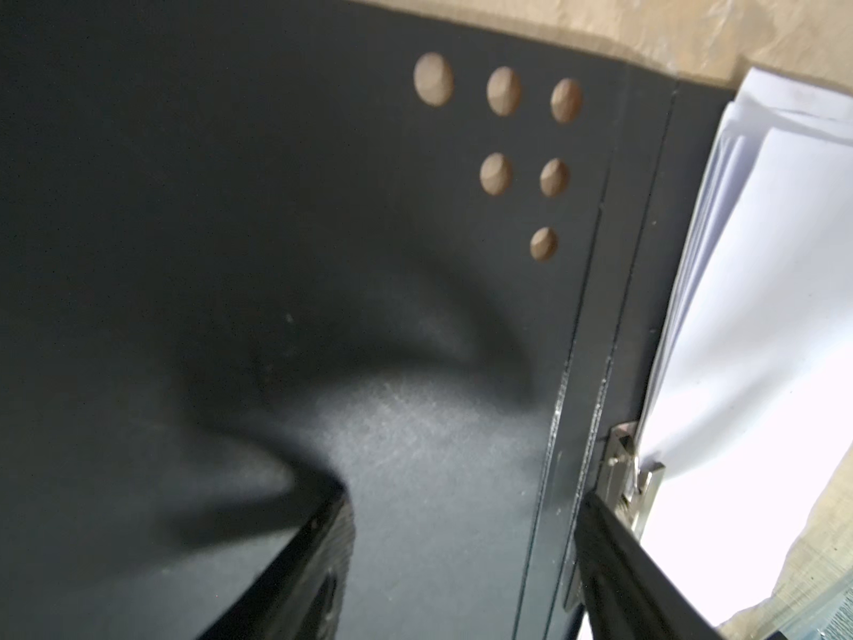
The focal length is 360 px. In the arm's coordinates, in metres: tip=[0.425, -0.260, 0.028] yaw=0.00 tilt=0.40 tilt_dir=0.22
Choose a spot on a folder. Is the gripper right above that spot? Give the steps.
Folder: pixel (252, 222)
Spot straight below the gripper: (452, 481)
Offset right in the image ≈ -0.036 m
Offset up in the image ≈ 0.072 m
Image right, in the arm's axes = (cos(yaw), sin(yaw)) = (cos(0.00), sin(0.00)) = (1.000, 0.000)
Image up, in the arm's axes = (-sin(yaw), cos(yaw)) = (0.000, 1.000)
Move = offset right * image right + offset up * image up = -0.036 * (1.000, 0.000) + 0.072 * (0.000, 1.000) = (-0.036, 0.072) m
Goal = tip + move = (0.425, -0.260) + (-0.036, 0.072) = (0.389, -0.188) m
Distance to move = sqrt((-0.036)^2 + 0.072^2) = 0.080 m
Lined up (within 0.02 m)? 0.080 >= 0.02, so no
